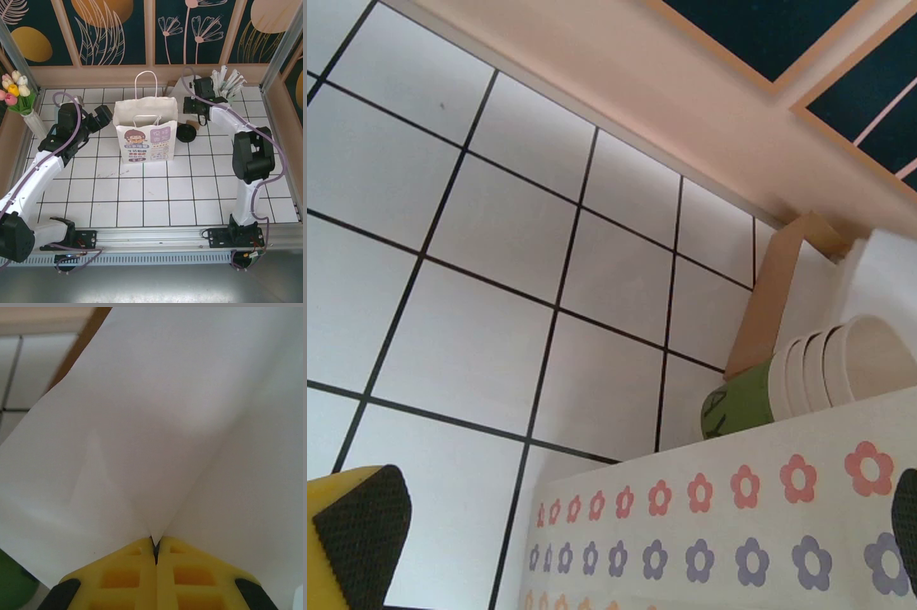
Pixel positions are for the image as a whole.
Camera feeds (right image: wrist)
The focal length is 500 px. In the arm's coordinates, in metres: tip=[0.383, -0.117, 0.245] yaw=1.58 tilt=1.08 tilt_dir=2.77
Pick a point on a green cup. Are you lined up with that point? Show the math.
Green cup: pixel (741, 401)
Spot straight below the gripper: (398, 545)
Gap right in the image ≈ 0.192 m
Gap up in the image ≈ 0.096 m
Image right, in the arm's axes = (cos(yaw), sin(yaw)) = (cos(1.58), sin(1.58)) = (-0.009, 1.000)
Image up, in the arm's axes = (-sin(yaw), cos(yaw)) = (-1.000, -0.009)
Move = gap right × image right + gap up × image up = 0.192 × (-0.009, 1.000) + 0.096 × (-1.000, -0.009) = (-0.098, 0.191) m
Goal = tip + move = (0.383, -0.117) + (-0.098, 0.191) = (0.285, 0.074) m
Length of the move = √((-0.098)² + 0.191²) = 0.215 m
Lined up (within 0.02 m)? 0.215 ≥ 0.02, so no
